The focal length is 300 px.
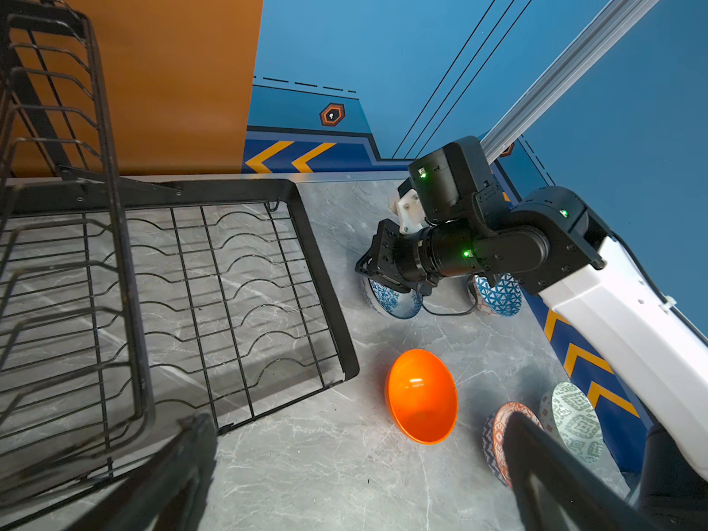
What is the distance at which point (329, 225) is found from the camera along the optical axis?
1.747ft

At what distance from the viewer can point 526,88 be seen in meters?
0.624

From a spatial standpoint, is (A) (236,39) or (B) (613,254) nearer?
(B) (613,254)

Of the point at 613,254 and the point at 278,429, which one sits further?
the point at 278,429

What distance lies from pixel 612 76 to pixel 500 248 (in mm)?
558

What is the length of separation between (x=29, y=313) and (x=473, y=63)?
0.694 meters

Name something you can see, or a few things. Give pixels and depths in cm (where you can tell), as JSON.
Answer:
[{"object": "pale green bowl", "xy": [575, 421], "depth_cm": 54.1}, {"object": "black wire dish rack", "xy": [314, 259]}, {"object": "blue triangle bowl", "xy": [499, 294]}, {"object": "orange-white geometric bowl", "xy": [497, 427]}, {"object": "blue-white floral bowl", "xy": [393, 300]}, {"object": "glossy orange bowl", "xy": [422, 395], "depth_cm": 43.8}]

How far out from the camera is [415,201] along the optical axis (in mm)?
404

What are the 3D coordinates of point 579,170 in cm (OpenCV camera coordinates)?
(47.3, -18.6, 60.7)

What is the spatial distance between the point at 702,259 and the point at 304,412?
68.6 centimetres

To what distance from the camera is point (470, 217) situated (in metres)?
0.274

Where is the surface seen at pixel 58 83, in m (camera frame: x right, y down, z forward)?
(-0.313, -0.181, 0.321)

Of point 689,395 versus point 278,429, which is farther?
point 278,429

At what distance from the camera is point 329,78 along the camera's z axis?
17.11 inches

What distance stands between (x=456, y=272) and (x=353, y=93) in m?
0.329

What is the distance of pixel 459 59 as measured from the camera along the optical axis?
491 mm

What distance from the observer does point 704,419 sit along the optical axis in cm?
20.6

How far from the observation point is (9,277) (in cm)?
32.9
